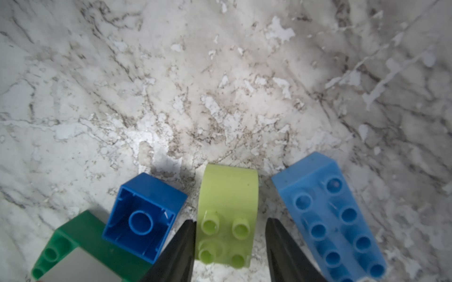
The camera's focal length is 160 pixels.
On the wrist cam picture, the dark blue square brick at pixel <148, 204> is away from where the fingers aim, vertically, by 1.8 centimeters up.
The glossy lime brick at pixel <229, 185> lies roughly 2.9 centimeters from the fingertips.
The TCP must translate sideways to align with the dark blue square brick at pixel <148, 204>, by 4.5 centimeters to the left.
